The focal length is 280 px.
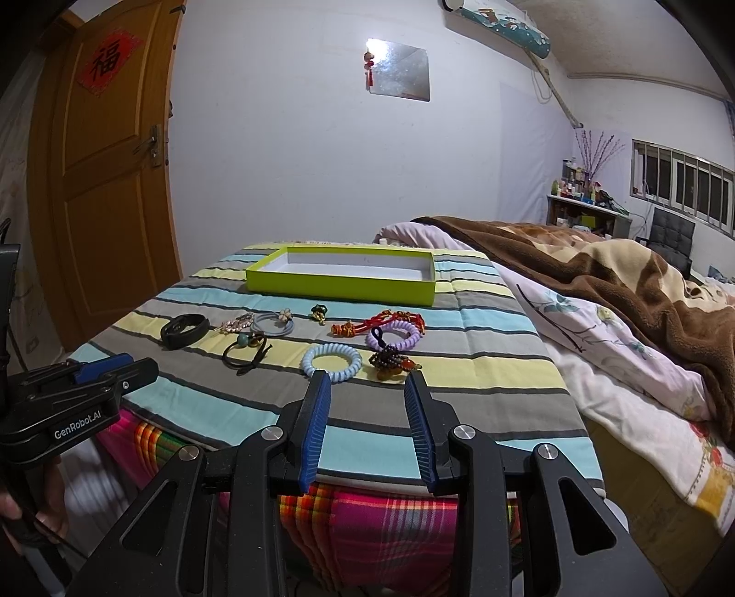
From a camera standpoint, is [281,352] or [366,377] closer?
[366,377]

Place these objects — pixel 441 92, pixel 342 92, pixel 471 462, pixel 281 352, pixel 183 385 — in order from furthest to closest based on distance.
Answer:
pixel 441 92, pixel 342 92, pixel 281 352, pixel 183 385, pixel 471 462

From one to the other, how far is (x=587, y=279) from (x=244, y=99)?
1.621 metres

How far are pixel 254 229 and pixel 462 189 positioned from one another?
4.301 ft

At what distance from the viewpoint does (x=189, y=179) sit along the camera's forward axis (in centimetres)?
113.5

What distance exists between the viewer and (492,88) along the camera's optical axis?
140.3 centimetres

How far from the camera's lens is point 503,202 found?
1828 mm

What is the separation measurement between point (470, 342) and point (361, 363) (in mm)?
122

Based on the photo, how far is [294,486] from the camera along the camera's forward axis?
6.3 centimetres

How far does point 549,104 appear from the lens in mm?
1577

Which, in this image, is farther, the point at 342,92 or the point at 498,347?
the point at 342,92

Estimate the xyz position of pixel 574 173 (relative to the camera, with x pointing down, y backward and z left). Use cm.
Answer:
(-124.6, -185.1, -193.1)

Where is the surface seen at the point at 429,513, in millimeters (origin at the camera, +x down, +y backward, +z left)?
(115, -125, -36)

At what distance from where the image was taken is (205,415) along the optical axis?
0.610ft

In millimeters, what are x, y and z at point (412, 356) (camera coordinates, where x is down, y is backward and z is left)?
(46, -271, -46)

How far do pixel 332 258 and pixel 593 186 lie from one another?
2.627 metres

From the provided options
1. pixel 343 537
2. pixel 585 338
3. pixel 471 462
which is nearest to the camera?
pixel 471 462

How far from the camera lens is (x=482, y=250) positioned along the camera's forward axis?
754 mm

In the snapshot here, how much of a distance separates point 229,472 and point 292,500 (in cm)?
9.8

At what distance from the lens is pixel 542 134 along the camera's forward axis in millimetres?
1690

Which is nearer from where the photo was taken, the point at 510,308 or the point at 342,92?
the point at 510,308

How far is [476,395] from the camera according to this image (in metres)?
0.217

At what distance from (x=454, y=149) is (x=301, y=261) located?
5.005 feet
